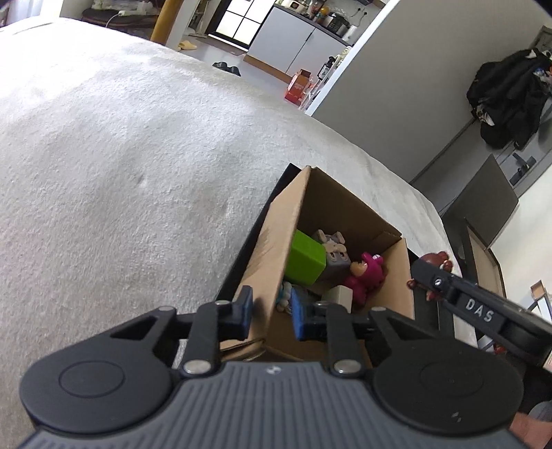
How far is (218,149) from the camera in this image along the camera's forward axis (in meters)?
0.377

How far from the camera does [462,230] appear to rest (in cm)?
73.7

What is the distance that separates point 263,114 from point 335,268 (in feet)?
1.410

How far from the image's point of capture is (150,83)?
0.422 m

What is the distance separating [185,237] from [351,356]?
0.225 meters

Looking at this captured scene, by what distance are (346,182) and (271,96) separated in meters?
0.347

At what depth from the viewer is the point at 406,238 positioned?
540mm

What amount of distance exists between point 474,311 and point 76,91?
1.907 ft

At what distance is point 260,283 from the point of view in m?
0.171

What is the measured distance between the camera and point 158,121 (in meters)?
0.355

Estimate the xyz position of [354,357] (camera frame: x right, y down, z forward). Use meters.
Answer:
(0.023, 0.036, 0.063)

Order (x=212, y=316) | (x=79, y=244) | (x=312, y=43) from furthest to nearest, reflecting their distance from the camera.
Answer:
1. (x=312, y=43)
2. (x=79, y=244)
3. (x=212, y=316)

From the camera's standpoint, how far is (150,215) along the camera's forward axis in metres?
0.253

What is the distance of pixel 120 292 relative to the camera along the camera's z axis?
193mm

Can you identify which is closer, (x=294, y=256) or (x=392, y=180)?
(x=294, y=256)

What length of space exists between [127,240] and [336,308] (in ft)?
0.690

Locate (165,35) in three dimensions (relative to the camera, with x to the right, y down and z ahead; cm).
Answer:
(-43.0, -78.1, 75.0)

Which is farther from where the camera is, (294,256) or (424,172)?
(424,172)

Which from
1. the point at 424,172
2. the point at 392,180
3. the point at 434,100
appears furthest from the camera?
the point at 424,172

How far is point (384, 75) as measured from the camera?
1.271 metres

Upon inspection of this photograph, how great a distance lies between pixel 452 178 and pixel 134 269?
180.3cm

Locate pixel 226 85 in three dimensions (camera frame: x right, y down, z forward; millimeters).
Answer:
(-118, -368, 576)

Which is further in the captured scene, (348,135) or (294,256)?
(348,135)
